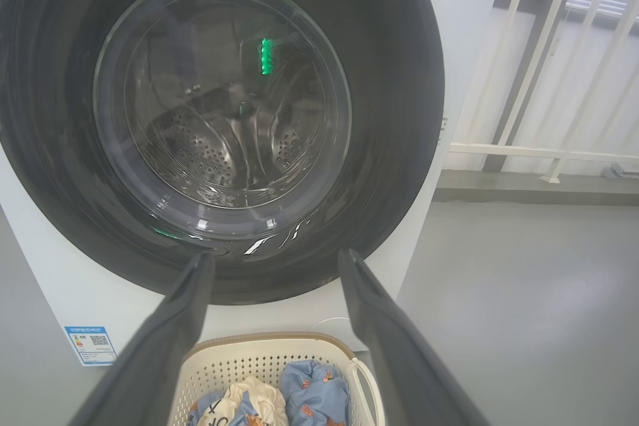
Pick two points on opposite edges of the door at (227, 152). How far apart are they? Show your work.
Physical size ≈ 48.2 cm
Edges: (5, 152), (433, 152)
Apparent size = 433 - 5 = 428 px
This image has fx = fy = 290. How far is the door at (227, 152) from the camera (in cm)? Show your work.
Depth = focal length × physical size / apparent size = 290 × 48.2 / 428 = 32.7 cm
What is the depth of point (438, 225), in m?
1.163
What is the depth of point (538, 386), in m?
0.591
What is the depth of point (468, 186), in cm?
135.6
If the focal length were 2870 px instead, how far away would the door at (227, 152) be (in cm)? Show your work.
Depth = focal length × physical size / apparent size = 2870 × 48.2 / 428 = 323.2 cm
